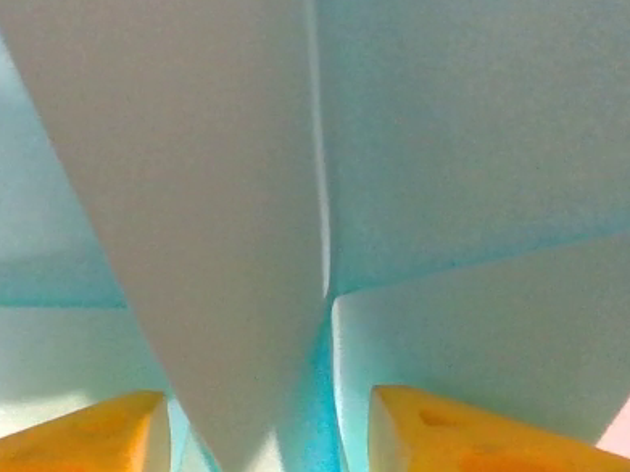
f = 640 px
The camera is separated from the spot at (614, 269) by 9.9 centimetres.
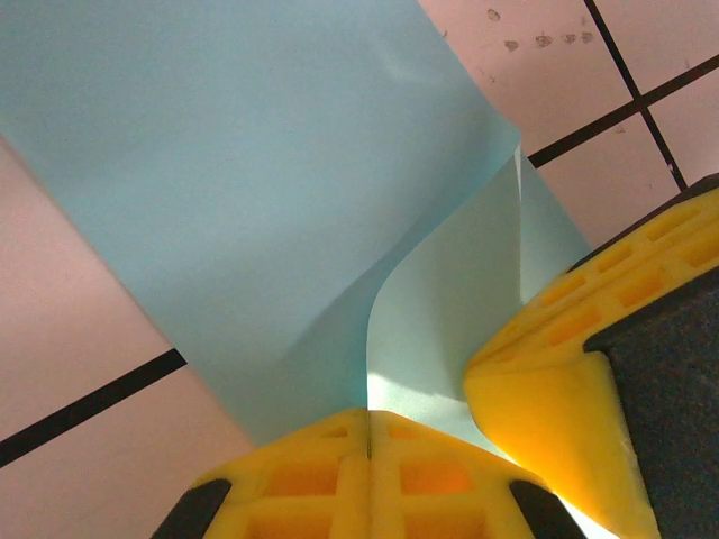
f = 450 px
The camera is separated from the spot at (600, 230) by 12.6 centimetres.
